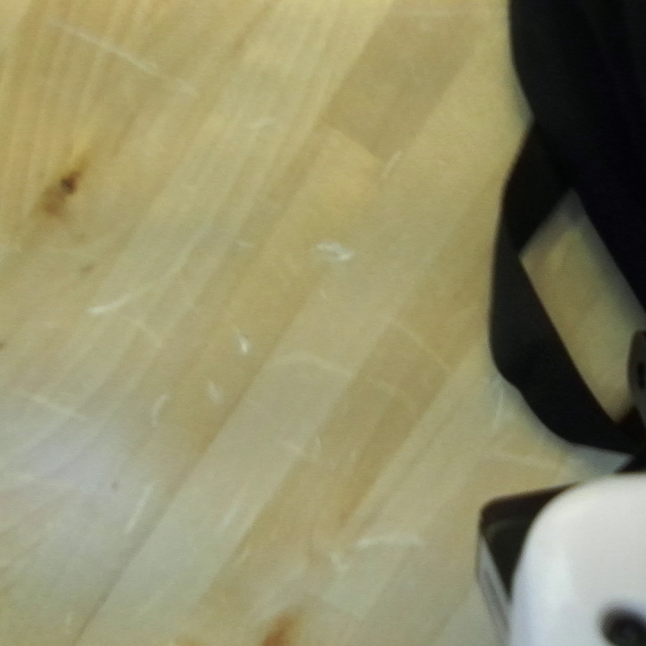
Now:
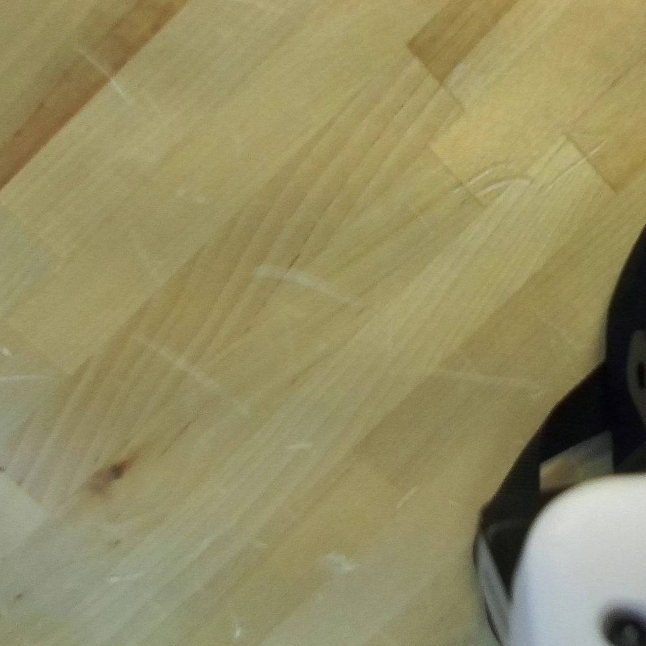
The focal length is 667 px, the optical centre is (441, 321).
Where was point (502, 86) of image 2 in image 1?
out of view
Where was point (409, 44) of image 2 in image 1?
out of view
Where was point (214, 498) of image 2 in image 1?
[182, 198]
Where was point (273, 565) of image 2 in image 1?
[264, 265]
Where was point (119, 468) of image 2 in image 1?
[70, 181]
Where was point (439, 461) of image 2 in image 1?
[418, 115]
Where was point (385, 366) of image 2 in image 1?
[336, 11]
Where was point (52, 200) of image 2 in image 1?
out of view
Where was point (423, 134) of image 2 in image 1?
out of view
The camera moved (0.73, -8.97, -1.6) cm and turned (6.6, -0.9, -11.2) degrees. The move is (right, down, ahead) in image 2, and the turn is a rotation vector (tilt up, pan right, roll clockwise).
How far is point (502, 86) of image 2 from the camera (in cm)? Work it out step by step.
Same point in image 1: out of view, so can't triangulate
Depth by eye ≈ 21.6 cm
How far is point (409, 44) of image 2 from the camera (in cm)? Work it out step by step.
Same point in image 1: out of view, so can't triangulate
Depth by eye ≈ 21.3 cm
